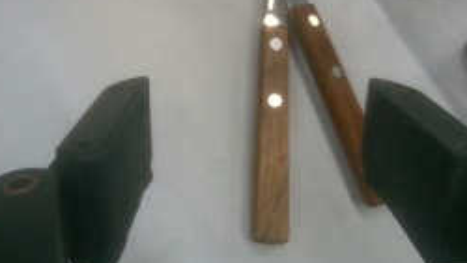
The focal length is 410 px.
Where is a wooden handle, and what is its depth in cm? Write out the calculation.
Position in the image: (342, 105)
Edge pixels: (328, 108), (356, 97)
Size in the image = √((356 - 328)² + (108 - 97)²) = 30 px
Actual size ≈ 1.4 cm
Depth = focal length × actual size / size in the image = 410 × 1.4 / 30 = 19.1 cm
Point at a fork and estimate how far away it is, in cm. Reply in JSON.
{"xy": [271, 194], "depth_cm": 17.3}
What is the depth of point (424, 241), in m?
0.077
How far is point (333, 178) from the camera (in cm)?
18.8
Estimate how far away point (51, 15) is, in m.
0.196
